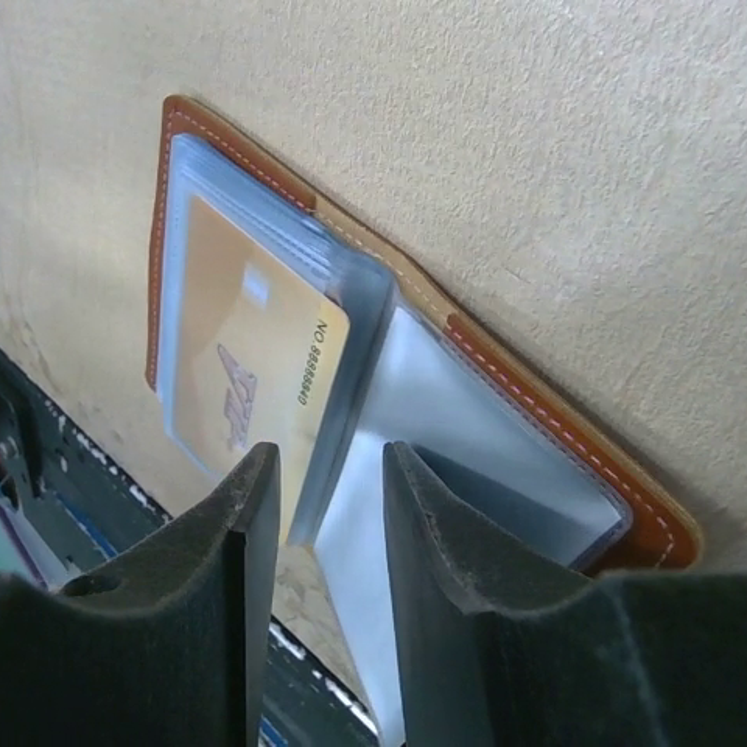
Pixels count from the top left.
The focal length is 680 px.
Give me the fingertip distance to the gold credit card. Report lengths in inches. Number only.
1.3
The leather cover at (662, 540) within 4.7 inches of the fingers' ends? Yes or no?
Yes
